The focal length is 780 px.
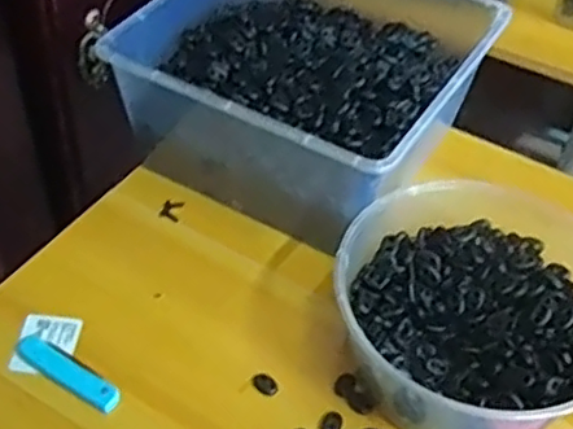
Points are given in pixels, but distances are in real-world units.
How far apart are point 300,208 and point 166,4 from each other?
25.0 centimetres

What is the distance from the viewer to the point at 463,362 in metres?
0.632

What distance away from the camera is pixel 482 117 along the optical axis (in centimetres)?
184.0

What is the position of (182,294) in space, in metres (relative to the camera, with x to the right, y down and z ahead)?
(-0.095, 0.073, 0.700)

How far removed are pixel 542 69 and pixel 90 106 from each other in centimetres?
59.0

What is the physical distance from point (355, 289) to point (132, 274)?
20.7cm

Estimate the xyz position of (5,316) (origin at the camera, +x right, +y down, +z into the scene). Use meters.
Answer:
(-0.244, 0.089, 0.663)

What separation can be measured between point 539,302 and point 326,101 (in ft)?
0.880

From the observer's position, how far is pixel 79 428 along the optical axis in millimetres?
622

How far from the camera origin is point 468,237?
27.31 inches

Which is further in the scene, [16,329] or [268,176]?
[268,176]

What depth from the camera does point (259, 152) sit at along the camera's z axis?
706 mm

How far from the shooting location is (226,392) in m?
0.638

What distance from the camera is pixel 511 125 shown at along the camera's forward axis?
1829mm

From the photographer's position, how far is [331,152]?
0.637 metres

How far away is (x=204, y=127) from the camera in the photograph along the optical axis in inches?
32.84

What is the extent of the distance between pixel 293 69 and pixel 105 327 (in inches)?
12.35

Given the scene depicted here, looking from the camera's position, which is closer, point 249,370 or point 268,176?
point 249,370

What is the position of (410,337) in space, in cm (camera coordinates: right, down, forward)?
(10.0, 10.1, 63.5)
